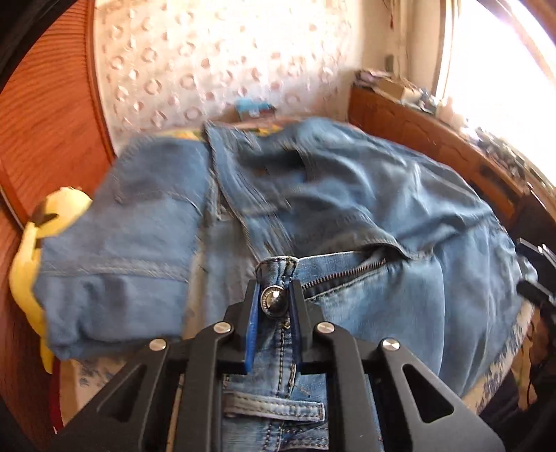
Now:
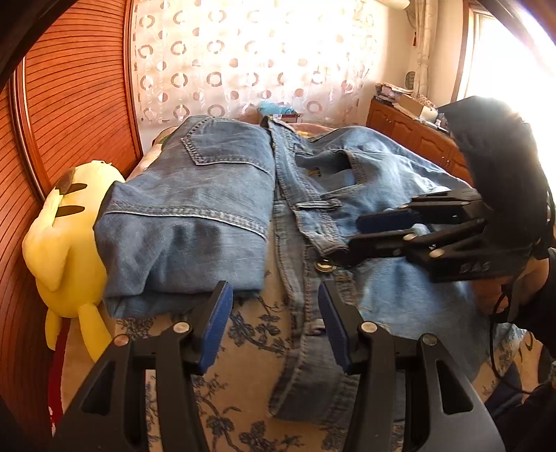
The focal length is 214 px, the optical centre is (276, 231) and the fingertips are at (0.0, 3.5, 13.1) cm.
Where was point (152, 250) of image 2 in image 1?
[71, 307]
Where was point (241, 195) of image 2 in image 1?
[150, 237]
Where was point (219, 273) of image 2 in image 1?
[130, 324]
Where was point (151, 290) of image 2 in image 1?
[87, 338]
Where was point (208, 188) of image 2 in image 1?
[116, 235]
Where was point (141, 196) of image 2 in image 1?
[64, 252]
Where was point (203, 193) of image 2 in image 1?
[111, 242]
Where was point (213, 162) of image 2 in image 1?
[132, 199]
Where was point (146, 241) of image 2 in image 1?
[66, 299]
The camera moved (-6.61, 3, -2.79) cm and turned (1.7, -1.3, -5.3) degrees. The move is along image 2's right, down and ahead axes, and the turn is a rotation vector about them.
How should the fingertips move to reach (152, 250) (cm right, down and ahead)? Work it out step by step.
Match in image 1: (71, 307)
Lens distortion: too large to triangulate
Depth ≈ 11.7 cm
Right of the camera ≈ -7.7 cm
Down from the camera ≈ 1.2 cm
From the fingertips = (right, down, depth) − fingertips = (-7.7, 1.2, 11.7) − (0.0, 3.5, 13.1) = (-7.7, -2.3, -1.4) cm
Between the fingers? no
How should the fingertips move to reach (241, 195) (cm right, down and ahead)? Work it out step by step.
Match in image 1: (150, 237)
Lens distortion: too large to triangulate
Depth ≈ 17.9 cm
Right of the camera = (x − centre x) × depth / focal length = (241 − 276) × 17.9 / 214 = -2.9 cm
Down from the camera = (y − centre y) × depth / focal length = (195 − 231) × 17.9 / 214 = -3.0 cm
From the fingertips = (right, down, depth) − fingertips = (-2.9, -3.0, 17.9) − (0.0, 3.5, 13.1) = (-2.9, -6.5, 4.8) cm
Between the fingers? no
